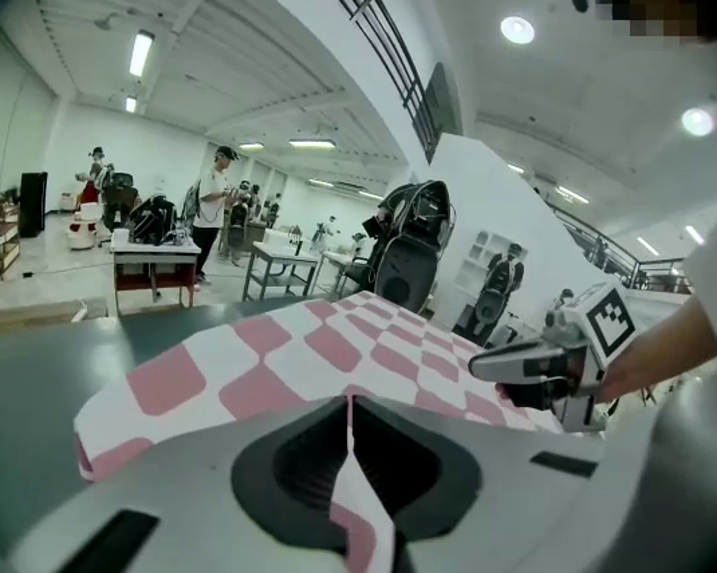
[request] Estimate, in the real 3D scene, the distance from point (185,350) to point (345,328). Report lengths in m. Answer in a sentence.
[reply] Point (345,328) lies at a distance from point (185,350) of about 0.25 meters.
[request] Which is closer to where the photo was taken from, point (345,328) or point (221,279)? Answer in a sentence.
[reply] Comparing point (345,328) with point (221,279), the nearer to the camera is point (345,328).
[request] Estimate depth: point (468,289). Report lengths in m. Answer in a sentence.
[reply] Measured from the camera, point (468,289) is 3.40 meters away.
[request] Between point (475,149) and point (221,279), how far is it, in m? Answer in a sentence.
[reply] The distance of point (221,279) from point (475,149) is about 5.11 meters.
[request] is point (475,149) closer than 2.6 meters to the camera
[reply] No.
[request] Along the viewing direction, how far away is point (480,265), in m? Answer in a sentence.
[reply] Point (480,265) has a depth from the camera of 3.30 meters.
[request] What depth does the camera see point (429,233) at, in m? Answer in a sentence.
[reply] The camera sees point (429,233) at a depth of 1.11 meters.
